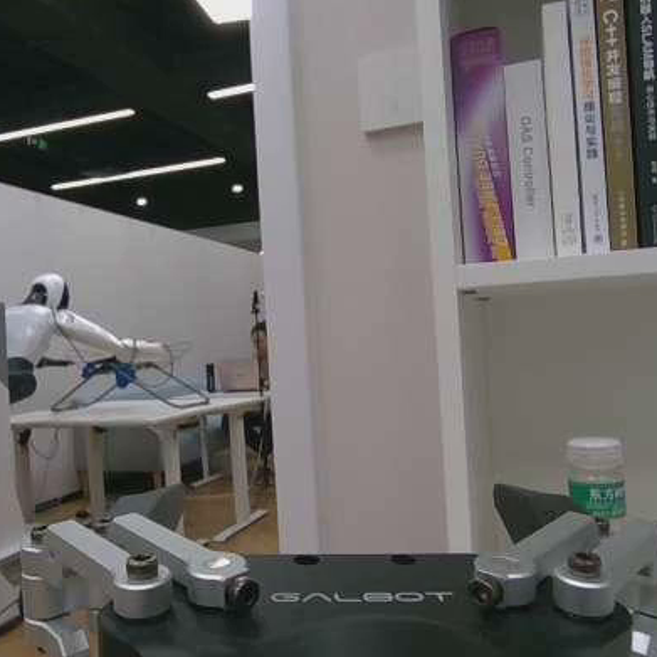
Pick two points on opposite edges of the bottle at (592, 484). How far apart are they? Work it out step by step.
True size ≈ 3.9 cm
Edges: (568, 486), (623, 482)
Size in pixels = √((623 − 568)² + (486 − 482)²) = 55 px
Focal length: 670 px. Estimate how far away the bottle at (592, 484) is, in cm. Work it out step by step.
Depth = focal length × true size ÷ size in pixels = 670 × 3.9 ÷ 55 = 47.5 cm
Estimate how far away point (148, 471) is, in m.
4.455
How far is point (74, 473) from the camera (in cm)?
443.5
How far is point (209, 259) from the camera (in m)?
6.002
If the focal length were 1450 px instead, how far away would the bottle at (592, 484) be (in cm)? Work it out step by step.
Depth = focal length × true size ÷ size in pixels = 1450 × 3.9 ÷ 55 = 102.8 cm
